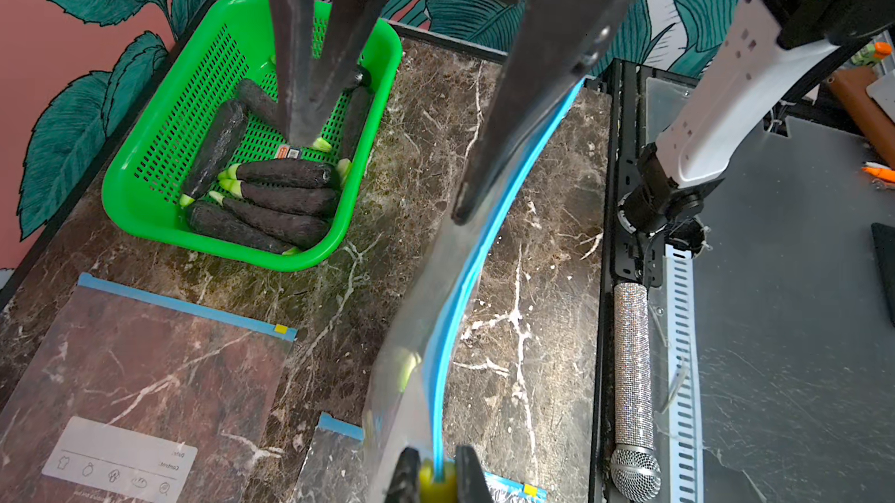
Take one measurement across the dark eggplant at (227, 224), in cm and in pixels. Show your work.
True span ≈ 13.3 cm
Edges: (186, 211), (293, 247)
Span in pixels = √((293 − 186)² + (247 − 211)²) = 113 px
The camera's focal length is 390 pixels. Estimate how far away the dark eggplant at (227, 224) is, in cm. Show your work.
Distance = focal length × true span / span in pixels = 390 × 13.3 / 113 = 45.9 cm
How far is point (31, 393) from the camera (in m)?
0.42
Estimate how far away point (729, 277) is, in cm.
56.8
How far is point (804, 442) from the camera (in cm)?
48.6
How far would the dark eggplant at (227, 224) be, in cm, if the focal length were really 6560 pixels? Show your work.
Distance = focal length × true span / span in pixels = 6560 × 13.3 / 113 = 772.1 cm
